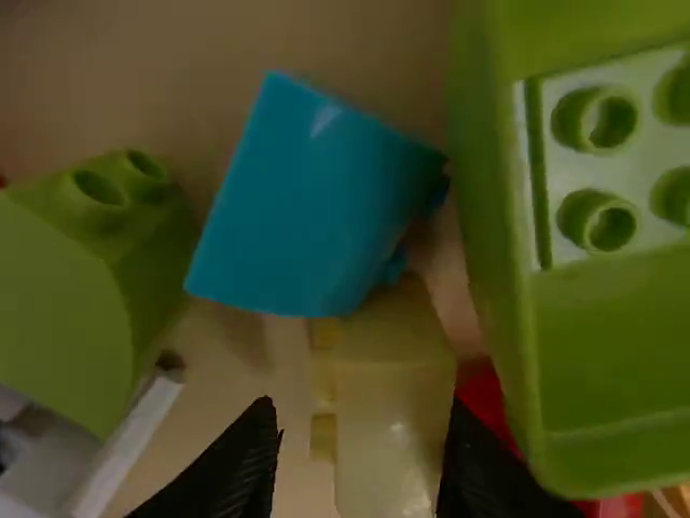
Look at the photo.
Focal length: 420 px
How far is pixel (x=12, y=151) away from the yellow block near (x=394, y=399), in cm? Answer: 8.8 centimeters
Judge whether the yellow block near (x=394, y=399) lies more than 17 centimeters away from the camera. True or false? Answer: false
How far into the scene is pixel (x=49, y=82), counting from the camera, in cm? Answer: 7.8 centimeters
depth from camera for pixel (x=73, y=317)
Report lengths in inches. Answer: 2.4 inches
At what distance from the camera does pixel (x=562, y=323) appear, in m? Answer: 0.062 meters
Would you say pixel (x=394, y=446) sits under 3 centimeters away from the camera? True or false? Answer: false
